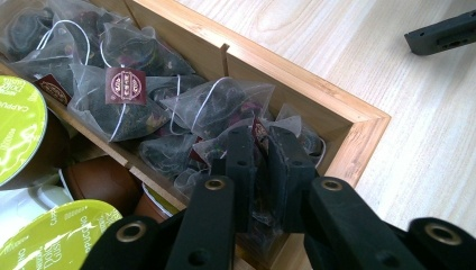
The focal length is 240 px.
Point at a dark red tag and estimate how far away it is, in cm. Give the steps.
Position in the image: (125, 79)
Opposite edges: (106, 86), (145, 86)
Size in pixels = 145 - 106 = 39 px
Physical size ≈ 2.0 cm
Depth = focal length · physical size / size in pixels = 240 · 2.0 / 39 = 12.3 cm
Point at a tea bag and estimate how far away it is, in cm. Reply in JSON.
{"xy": [125, 122], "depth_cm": 12.5}
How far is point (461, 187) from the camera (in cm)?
16.4
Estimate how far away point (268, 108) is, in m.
0.116
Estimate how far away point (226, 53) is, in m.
0.119
